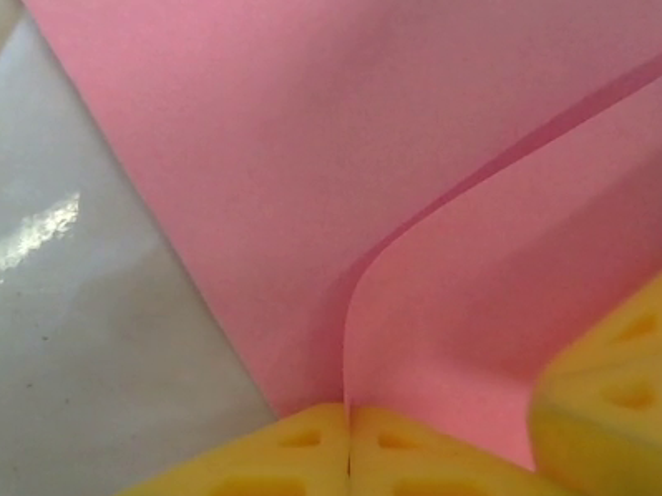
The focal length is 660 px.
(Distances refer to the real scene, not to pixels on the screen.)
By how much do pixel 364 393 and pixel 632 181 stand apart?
5.1cm

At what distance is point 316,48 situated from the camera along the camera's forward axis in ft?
0.277

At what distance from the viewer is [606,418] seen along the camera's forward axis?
6.2 cm

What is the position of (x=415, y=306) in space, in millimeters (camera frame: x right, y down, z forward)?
(12, 8, 93)

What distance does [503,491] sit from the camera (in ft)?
0.226

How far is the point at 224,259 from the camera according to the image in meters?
0.088

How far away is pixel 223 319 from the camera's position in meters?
0.089

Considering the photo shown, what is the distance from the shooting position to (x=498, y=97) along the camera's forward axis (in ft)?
0.298

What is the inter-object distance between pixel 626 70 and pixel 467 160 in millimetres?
29

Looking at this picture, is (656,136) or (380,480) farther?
(656,136)

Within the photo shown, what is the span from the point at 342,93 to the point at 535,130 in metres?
0.029

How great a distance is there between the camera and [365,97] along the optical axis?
8.7cm

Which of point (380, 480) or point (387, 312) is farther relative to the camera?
point (387, 312)

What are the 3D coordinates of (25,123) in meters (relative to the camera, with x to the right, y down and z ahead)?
(-0.037, -0.015, 0.079)

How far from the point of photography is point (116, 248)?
0.277 feet

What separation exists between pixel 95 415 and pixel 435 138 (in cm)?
5.9

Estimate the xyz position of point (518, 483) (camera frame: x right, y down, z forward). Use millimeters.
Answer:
(20, 25, 70)

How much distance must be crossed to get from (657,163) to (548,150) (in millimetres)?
19

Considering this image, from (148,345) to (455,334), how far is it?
43mm

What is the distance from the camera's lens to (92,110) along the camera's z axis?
0.264 feet
